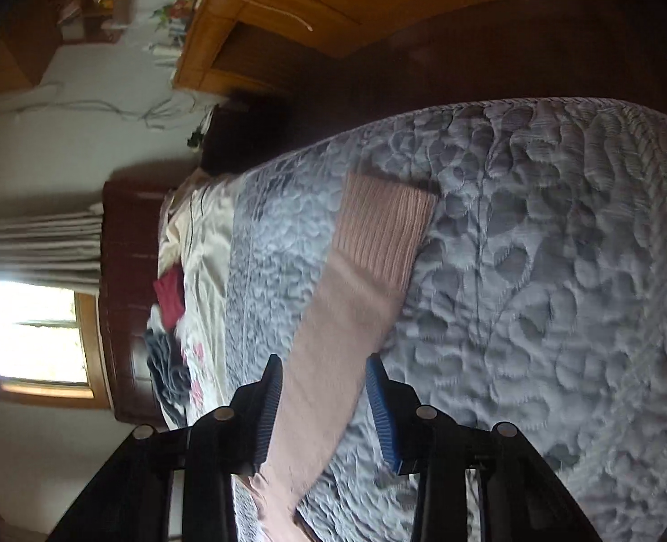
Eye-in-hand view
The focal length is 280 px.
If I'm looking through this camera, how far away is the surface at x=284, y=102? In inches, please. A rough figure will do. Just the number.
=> 63
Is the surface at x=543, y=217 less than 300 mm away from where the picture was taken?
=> yep
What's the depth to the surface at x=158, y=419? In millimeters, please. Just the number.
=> 1629
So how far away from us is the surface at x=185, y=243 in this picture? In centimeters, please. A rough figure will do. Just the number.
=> 112
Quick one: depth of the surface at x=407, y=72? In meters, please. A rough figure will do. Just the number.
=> 0.83
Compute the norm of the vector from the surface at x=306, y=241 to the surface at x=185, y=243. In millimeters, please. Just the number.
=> 1038
